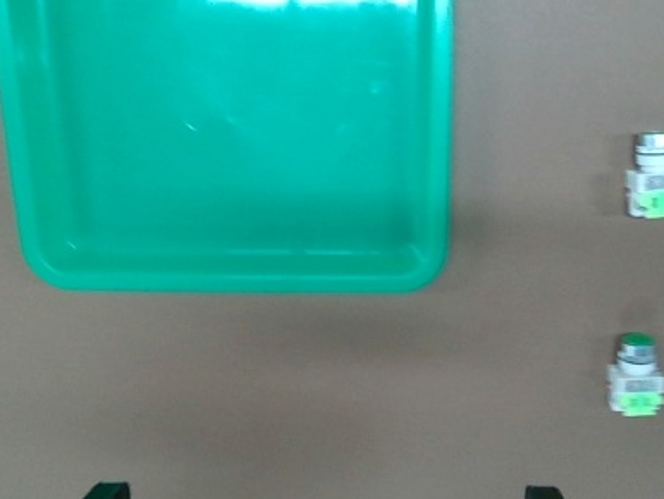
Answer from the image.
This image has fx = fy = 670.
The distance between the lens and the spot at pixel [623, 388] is 0.53 meters.
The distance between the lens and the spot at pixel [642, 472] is 0.57 meters.
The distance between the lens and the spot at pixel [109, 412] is 0.60 meters.
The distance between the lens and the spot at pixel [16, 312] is 0.58 meters.
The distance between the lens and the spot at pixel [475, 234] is 0.53 meters.
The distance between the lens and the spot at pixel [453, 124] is 0.51 meters.
